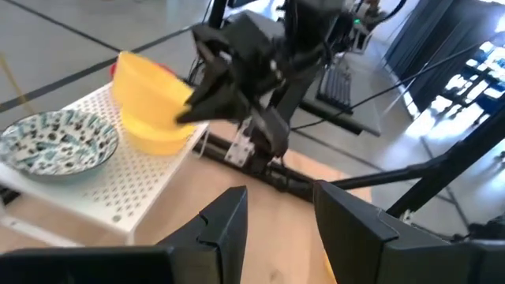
To grasp the white rack near (111,196), the jaws have to slide left.
To grasp the patterned bowl near (58,143), the jaws have to slide left.
To grasp the yellow bowl near (156,141), the jaws have to slide left.
Along the tool axis, the yellow bowl near (156,141) sits beyond the tool tip by 259 mm.
Depth-wise, along the approach, the patterned bowl near (58,143) lies in front of the fingers by 231 mm.
Measured in the wrist cam image, the white rack near (111,196)'s vertical distance from the end effector's aim line is 124 mm down.
